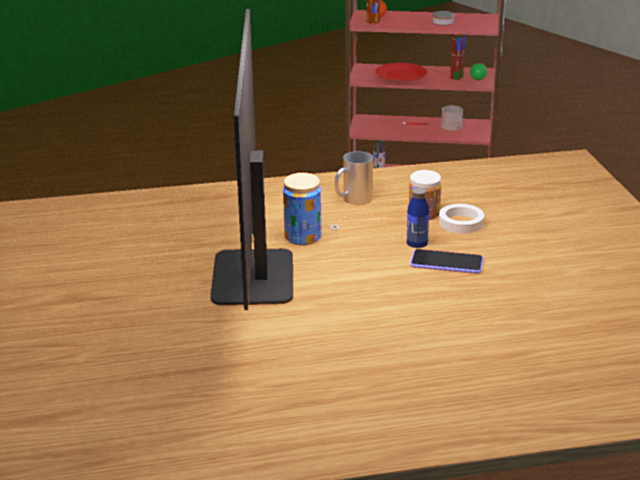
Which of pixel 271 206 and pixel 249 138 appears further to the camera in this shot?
pixel 271 206

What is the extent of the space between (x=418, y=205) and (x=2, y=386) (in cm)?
94.1

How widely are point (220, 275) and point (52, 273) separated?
364 mm

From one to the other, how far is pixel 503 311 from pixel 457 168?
0.68m

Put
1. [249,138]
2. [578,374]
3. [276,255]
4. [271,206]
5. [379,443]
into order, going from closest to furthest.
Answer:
[379,443], [578,374], [249,138], [276,255], [271,206]

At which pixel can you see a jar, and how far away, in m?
(302, 209), 2.331 m

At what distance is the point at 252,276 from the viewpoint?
2244 mm

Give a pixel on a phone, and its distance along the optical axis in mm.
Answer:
[447,261], 2294 mm

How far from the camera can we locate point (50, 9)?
5.18m

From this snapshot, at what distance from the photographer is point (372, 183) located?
255.3cm

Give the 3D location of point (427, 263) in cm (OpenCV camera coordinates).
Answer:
(23.0, 5.0, 228.7)

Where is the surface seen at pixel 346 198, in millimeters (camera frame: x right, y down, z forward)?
(63, -99, 2558)

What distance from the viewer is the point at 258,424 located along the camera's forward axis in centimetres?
182.6

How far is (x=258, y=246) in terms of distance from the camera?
2.19 m

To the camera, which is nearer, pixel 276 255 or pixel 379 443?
pixel 379 443

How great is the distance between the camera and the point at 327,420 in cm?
183.3

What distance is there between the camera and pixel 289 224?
236.1 cm

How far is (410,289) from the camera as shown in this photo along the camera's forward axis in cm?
221.0

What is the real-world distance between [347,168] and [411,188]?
0.542 ft
